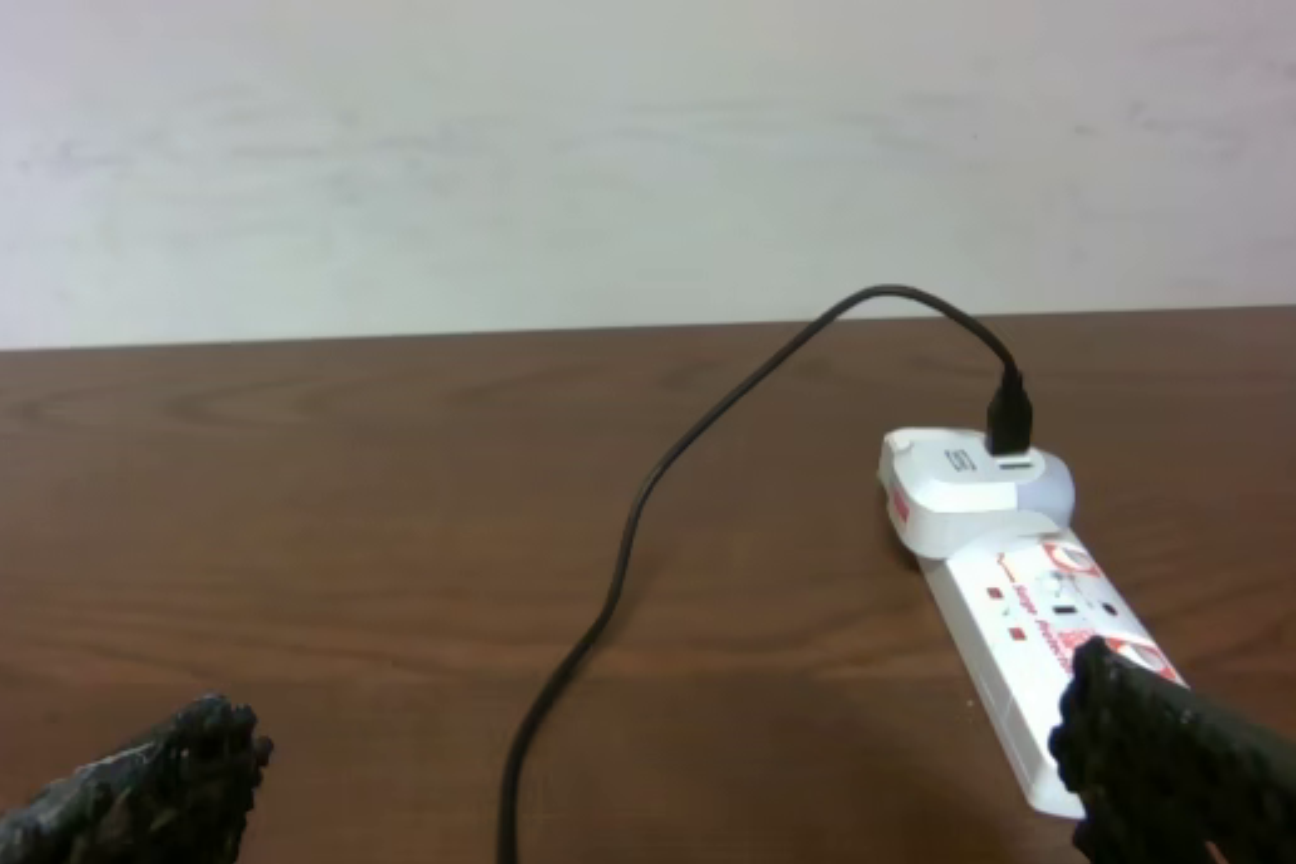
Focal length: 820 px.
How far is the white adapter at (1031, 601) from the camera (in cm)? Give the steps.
True span ~ 6.7 cm
Edge pixels: (955, 639), (1099, 568)
Apparent span = sqrt((1099 - 955)**2 + (639 - 568)**2) = 161 px
Depth = focal length * true span / apparent span = 820 * 6.7 / 161 = 34.1 cm
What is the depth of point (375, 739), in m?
0.301
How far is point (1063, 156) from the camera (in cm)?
55.4
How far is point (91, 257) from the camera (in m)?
0.605
